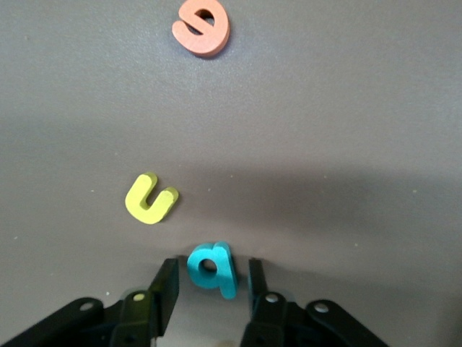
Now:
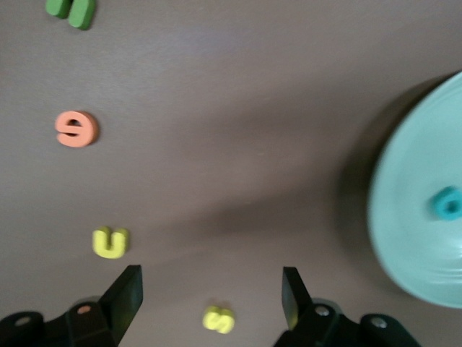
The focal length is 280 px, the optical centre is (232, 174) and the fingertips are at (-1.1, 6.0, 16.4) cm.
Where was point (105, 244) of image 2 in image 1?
[142, 199]
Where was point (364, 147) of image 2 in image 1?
out of view
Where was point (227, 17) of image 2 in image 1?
out of view
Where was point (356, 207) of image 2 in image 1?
out of view
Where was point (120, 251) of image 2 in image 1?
[157, 216]
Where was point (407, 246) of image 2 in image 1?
out of view
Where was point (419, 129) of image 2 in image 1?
out of view
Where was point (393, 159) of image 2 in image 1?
out of view
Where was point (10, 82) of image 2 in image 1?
out of view
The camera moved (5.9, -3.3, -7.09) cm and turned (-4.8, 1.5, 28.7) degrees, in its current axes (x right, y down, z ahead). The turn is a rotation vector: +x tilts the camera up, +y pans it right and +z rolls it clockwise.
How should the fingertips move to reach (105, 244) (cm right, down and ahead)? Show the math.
In image 1: (142, 199)
Lens distortion: small
With the camera's turn undone = (142, 199) rotated by (4.8, -1.5, -28.7) degrees = (152, 218)
Parallax in x = 152 - 105 = 47 px
Pixels from centre = 152 - 232 = -80 px
Depth = (focal length * move right - pixels from centre * move ahead) / parallax = (280 * 5.9 - (-80) * (-7.09)) / 47 = (1652 - 567.2) / 47 = 1084.8 / 47 = 23.1 cm
Right of the camera ≈ -10.6 cm
Down from the camera ≈ 5.8 cm
Offset = (right, down, depth) - fingertips = (-10.6, 5.8, 23.1) - (-1.1, 6.0, 16.4) = (-9.5, -0.2, 6.7) cm
If I closed now, would that point be between the fingertips? no
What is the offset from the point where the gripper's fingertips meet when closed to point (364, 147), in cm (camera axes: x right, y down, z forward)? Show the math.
In image 1: out of view, so can't triangulate
Depth ≈ 21.4 cm
Right of the camera = (x - centre x) * depth / focal length = (364 - 232) * 21.4 / 280 = 10.1 cm
Down from the camera = (y - centre y) * depth / focal length = (147 - 174) * 21.4 / 280 = -2.1 cm
Offset = (right, down, depth) - fingertips = (10.1, -2.1, 21.4) - (-1.1, 6.0, 16.4) = (11.2, -8.1, 5.0) cm
If I closed now, would that point be between the fingertips? no
